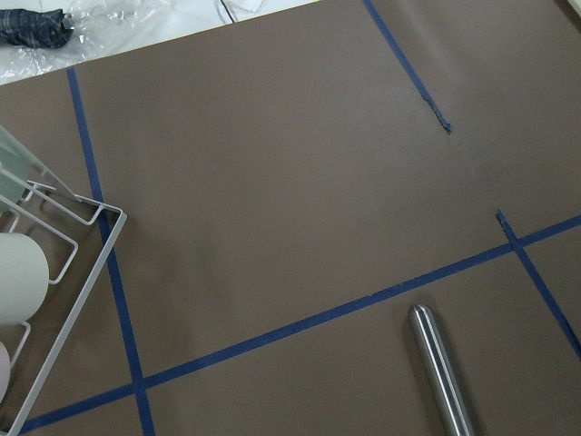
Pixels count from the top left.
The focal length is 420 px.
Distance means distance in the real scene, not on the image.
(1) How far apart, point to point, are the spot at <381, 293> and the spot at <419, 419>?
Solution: 116 millimeters
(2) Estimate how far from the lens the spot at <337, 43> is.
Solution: 542 millimeters
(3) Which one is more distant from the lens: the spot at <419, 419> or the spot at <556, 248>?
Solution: the spot at <556, 248>
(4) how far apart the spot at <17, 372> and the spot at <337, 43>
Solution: 506 millimeters
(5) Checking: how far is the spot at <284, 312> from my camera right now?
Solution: 412 millimeters
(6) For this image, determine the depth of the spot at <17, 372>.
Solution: 387 millimeters
